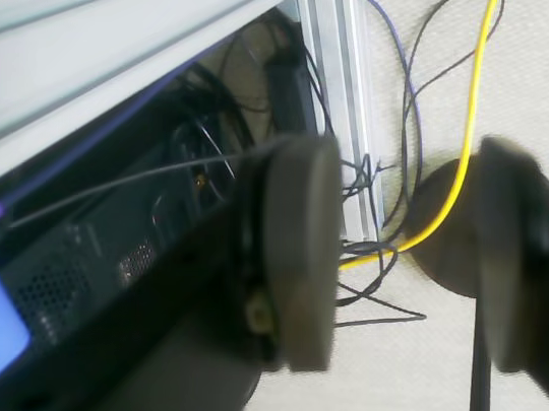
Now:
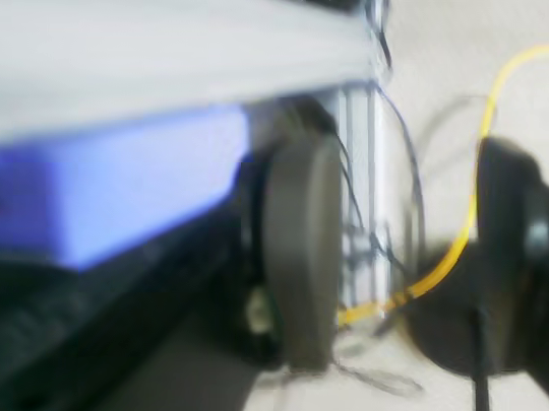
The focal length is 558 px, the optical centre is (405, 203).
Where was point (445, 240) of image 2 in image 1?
[449, 155]
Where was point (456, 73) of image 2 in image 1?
out of view
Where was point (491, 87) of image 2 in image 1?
out of view
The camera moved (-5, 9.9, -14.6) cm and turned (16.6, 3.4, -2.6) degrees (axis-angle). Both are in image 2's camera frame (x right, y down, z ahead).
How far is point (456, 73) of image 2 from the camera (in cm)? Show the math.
In image 1: out of view, so can't triangulate
Depth ≈ 81.7 cm
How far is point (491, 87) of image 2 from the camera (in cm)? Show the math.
In image 1: out of view, so can't triangulate
Depth ≈ 82.1 cm
